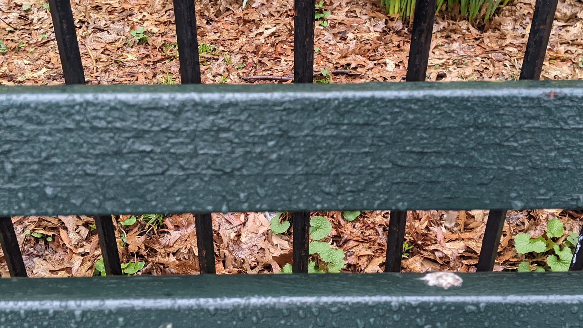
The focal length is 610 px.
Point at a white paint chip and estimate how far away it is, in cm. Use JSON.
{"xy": [442, 280], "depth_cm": 45.5}
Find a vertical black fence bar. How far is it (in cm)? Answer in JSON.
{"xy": [491, 240], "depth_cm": 53.1}
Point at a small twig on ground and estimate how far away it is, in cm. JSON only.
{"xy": [292, 78], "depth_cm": 100.5}
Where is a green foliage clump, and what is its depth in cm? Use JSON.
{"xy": [555, 248], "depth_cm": 77.1}
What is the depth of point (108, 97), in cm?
39.9
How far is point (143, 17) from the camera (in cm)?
118.6
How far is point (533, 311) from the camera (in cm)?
44.4
